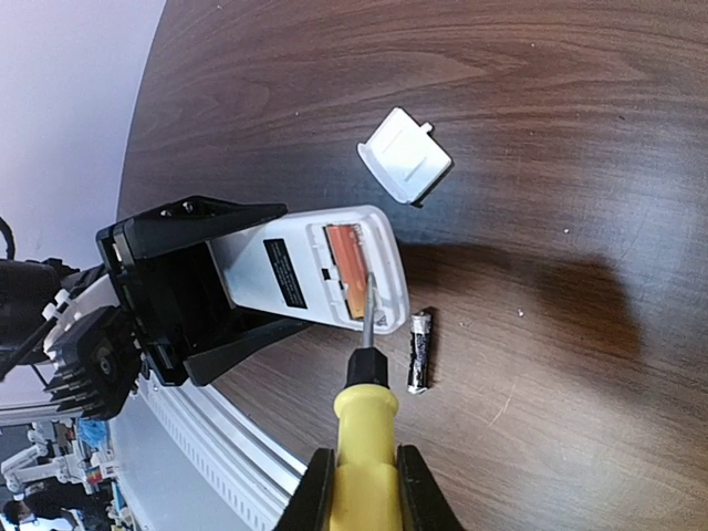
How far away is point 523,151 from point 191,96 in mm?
377

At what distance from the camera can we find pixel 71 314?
0.465 ft

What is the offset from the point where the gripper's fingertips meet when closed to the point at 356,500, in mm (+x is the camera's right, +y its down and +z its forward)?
(-2, -5, -25)

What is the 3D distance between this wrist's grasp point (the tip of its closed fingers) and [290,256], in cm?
10.4

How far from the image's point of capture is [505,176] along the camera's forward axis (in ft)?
0.541

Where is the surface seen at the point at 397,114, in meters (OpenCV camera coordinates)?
(0.022, -0.083, 0.199)

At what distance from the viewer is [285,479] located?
264 millimetres

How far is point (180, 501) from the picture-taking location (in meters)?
0.412

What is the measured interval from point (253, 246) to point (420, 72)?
133 millimetres

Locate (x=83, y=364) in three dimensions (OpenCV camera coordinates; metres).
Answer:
(-0.102, 0.037, 0.109)

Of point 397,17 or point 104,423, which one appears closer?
point 397,17

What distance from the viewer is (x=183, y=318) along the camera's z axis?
0.651 ft

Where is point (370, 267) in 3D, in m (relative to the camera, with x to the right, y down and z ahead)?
(0.004, 0.002, 0.153)

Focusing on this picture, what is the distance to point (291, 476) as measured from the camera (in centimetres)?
26.0

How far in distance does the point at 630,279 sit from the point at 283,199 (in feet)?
0.726

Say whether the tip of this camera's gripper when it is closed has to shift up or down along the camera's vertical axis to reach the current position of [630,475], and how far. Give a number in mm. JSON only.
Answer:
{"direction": "down", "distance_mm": 41}

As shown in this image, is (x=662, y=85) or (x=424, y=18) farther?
(x=424, y=18)

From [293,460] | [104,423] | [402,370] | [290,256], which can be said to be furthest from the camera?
[104,423]

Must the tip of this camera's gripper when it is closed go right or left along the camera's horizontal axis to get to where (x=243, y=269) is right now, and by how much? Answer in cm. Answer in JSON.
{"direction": "left", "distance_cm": 6.6}

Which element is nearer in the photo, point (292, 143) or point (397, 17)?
point (397, 17)

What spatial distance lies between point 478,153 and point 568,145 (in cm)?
4.5

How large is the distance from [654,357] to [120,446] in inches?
34.53

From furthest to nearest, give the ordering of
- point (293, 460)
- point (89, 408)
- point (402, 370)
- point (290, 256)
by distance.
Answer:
point (293, 460), point (402, 370), point (290, 256), point (89, 408)

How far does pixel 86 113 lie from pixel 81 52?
12.3cm

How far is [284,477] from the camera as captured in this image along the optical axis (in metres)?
0.266

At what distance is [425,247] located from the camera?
192mm

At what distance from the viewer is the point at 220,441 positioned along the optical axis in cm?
32.8
